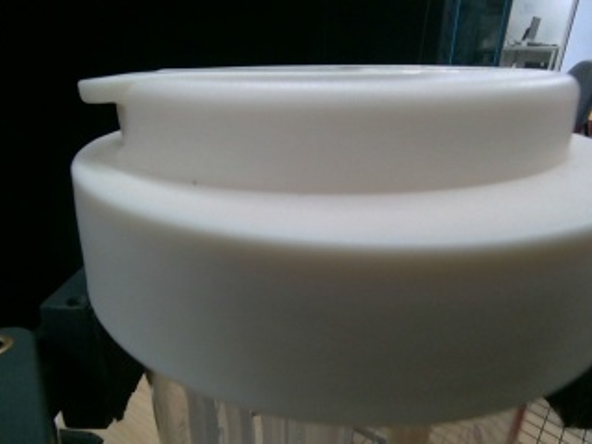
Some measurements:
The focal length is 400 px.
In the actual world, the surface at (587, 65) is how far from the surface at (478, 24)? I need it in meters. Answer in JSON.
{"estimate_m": 1.90}
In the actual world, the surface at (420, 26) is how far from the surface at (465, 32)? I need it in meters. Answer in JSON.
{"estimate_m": 0.35}
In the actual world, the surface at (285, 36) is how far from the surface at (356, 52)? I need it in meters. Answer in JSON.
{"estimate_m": 0.24}
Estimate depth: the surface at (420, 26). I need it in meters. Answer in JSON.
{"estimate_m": 1.22}
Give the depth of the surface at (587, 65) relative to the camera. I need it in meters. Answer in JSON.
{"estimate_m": 2.81}
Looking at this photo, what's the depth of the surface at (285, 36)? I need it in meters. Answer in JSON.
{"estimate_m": 1.36}
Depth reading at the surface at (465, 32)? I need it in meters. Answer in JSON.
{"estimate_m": 1.46}
